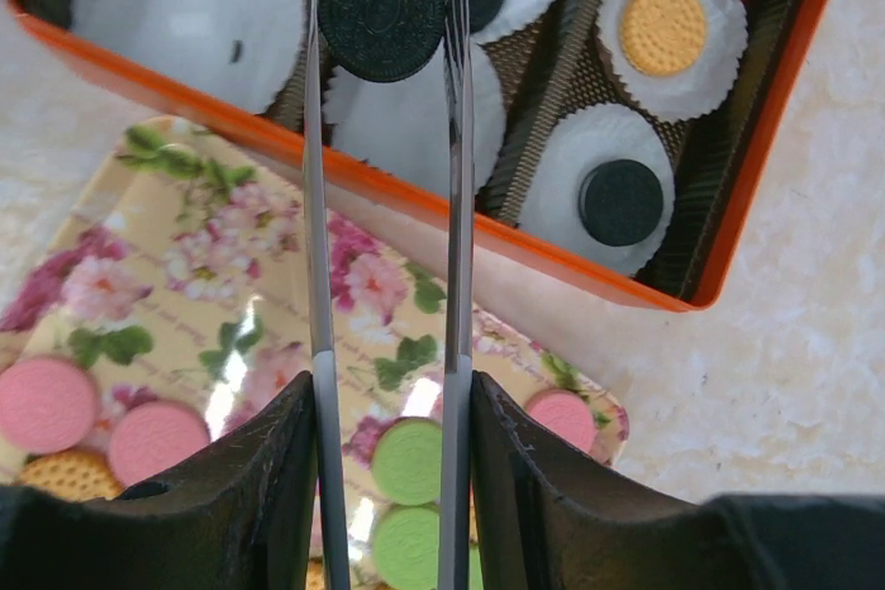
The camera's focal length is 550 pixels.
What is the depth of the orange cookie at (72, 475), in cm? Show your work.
True span ≈ 4.0 cm
Opposite edges: (19, 475), (113, 475)
Span in the image = 113 − 19 = 94 px
Distance from the camera = focal length × true span / span in the image = 550 × 4.0 / 94 = 23.4 cm
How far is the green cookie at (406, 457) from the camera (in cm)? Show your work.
True span ≈ 4.5 cm
Opposite edges: (404, 504), (408, 418)
Span in the image = √((408 − 404)² + (504 − 418)²) = 86 px
Distance from the camera = focal length × true span / span in the image = 550 × 4.5 / 86 = 28.8 cm
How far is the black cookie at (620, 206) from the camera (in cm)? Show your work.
True span ≈ 4.6 cm
Opposite edges: (620, 160), (620, 246)
Span in the image = 246 − 160 = 86 px
Distance from the camera = focal length × true span / span in the image = 550 × 4.6 / 86 = 29.4 cm
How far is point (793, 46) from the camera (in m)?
0.266
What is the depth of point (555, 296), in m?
0.304
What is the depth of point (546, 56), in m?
0.266
